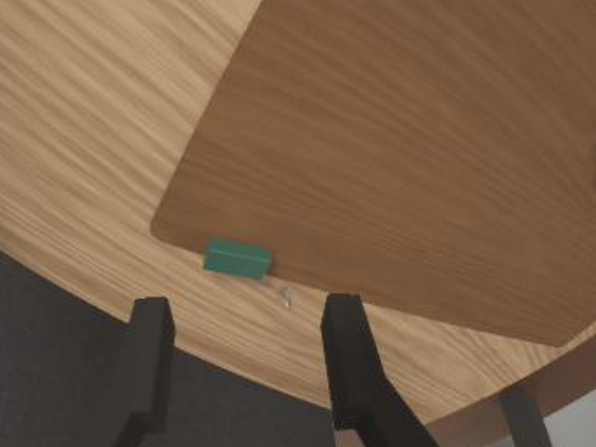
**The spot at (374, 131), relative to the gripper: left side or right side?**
Right.

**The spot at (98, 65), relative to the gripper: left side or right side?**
Left.

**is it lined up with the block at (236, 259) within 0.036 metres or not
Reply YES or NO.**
NO.

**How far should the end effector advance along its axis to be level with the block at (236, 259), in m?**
0.099 metres.

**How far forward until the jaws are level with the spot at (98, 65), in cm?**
11.1 centimetres.

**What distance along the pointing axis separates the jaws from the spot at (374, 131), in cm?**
11.2 centimetres.

